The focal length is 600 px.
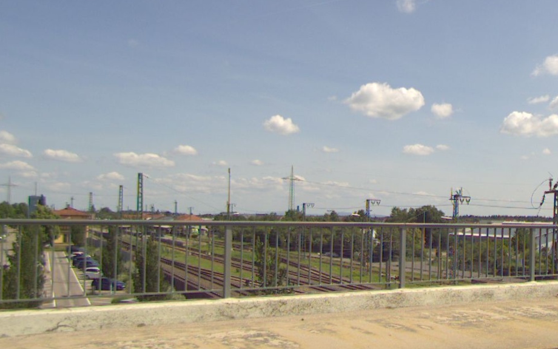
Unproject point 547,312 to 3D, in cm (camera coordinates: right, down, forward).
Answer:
(352, 174, 732)

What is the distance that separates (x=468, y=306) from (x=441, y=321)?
1.06 metres

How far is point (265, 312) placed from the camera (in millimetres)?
7271

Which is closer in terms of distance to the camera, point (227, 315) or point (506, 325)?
point (506, 325)

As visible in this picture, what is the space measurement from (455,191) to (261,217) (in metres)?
70.7

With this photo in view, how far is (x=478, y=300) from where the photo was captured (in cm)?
823

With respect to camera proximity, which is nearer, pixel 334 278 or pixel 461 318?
pixel 461 318

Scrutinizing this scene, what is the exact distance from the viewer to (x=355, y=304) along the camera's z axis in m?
7.79

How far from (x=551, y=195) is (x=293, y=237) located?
94.9ft

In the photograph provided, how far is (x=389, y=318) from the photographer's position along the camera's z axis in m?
6.96

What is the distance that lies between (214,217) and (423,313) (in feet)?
9.29

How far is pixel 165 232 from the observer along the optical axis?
715cm

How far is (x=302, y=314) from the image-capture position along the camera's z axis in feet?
24.0

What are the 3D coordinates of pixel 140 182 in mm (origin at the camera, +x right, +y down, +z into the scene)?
(-12761, 841, 59676)

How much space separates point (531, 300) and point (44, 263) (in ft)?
20.8

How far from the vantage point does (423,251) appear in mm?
8387

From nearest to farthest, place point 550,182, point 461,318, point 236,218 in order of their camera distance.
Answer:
point 461,318 → point 236,218 → point 550,182

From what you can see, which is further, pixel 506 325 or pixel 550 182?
pixel 550 182

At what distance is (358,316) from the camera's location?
723cm

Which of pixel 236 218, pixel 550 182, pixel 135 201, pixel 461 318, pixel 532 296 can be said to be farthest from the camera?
pixel 135 201

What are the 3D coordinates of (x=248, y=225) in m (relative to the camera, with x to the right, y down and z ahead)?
(-0.35, 0.61, 7.54)

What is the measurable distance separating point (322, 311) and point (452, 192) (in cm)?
6996

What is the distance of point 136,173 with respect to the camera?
196 ft
